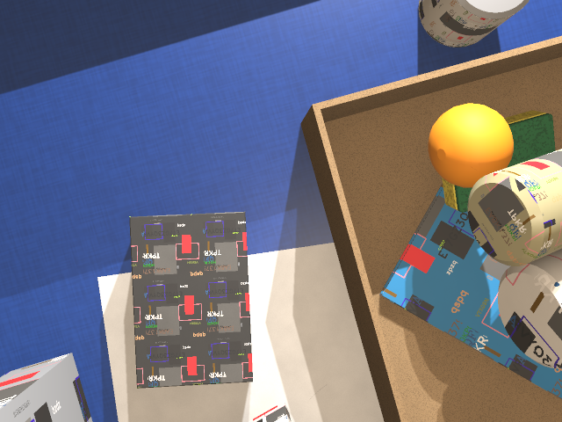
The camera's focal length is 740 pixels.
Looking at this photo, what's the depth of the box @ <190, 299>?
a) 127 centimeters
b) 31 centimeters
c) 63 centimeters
c

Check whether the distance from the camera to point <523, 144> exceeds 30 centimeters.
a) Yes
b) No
a

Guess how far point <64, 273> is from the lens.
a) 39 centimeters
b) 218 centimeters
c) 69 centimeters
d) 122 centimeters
c

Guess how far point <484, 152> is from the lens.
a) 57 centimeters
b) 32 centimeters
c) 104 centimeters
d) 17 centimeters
a

